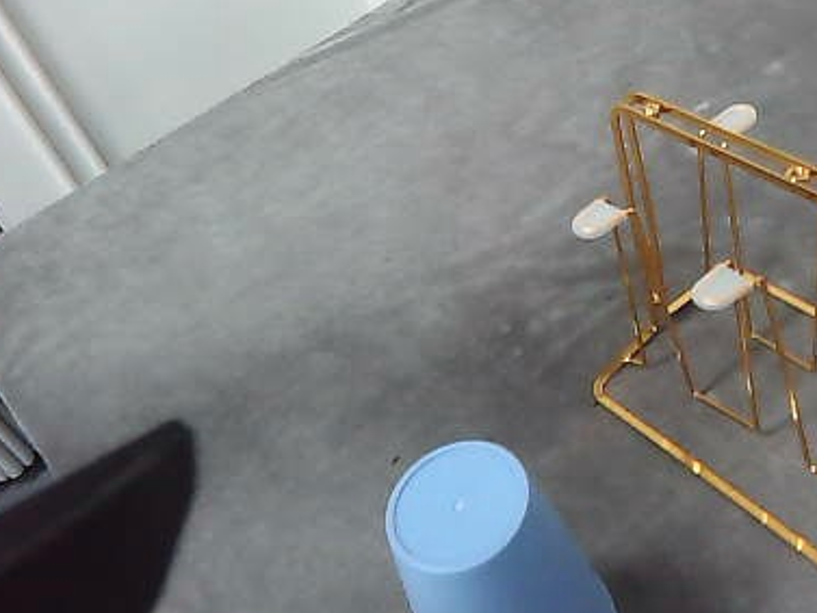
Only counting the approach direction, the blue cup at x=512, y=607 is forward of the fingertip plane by 18 cm.
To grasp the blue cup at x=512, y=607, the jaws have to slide left.
